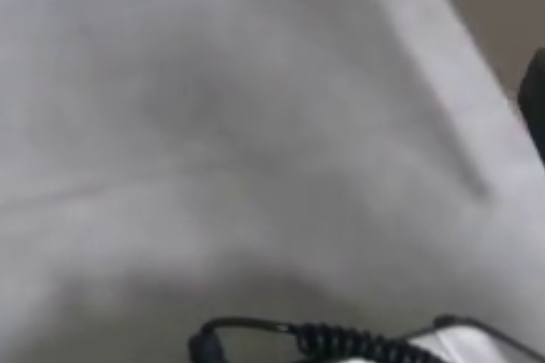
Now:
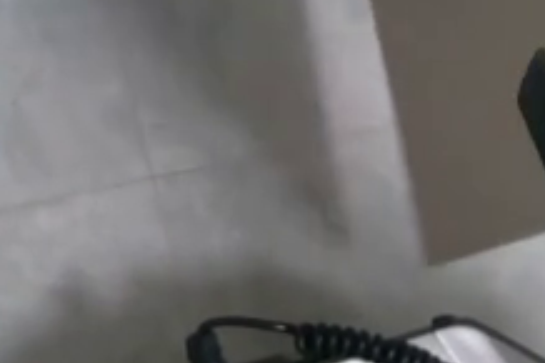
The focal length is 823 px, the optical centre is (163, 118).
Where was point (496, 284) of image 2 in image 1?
[525, 278]
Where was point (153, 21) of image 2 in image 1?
[185, 15]
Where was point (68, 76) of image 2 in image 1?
[101, 69]
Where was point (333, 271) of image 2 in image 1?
[364, 265]
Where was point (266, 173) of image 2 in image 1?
[297, 167]
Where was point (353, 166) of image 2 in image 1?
[384, 160]
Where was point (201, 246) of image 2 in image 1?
[233, 239]
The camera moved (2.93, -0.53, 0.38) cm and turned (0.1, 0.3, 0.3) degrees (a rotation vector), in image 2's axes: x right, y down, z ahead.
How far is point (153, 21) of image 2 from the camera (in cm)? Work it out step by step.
Same point in image 1: (185, 15)
Lens distortion: small
Corrected for the turn = (185, 15) rotated by (-0.1, -0.3, -0.3) degrees = (180, 16)
Disparity in x = 180 − 153 = 27 px
Pixels from centre = 180 − 163 = 17 px
Depth = (focal length × move right − pixels from centre × move ahead) ÷ disparity = (823 × 2.93 − 17 × 0.38) ÷ 27 = (2411.39 − 6.46) ÷ 27 = 2404.93 ÷ 27 = 89.1 cm
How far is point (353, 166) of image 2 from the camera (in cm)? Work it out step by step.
Same point in image 1: (384, 160)
Lens distortion: small
Corrected for the turn = (384, 160) rotated by (-0.1, -0.3, -0.3) degrees = (380, 160)
Disparity in x = 380 − 353 = 27 px
Pixels from centre = 380 − 163 = 217 px
Depth = (focal length × move right − pixels from centre × move ahead) ÷ disparity = (823 × 2.93 − 217 × 0.38) ÷ 27 = (2411.39 − 82.46) ÷ 27 = 2328.93 ÷ 27 = 86.3 cm
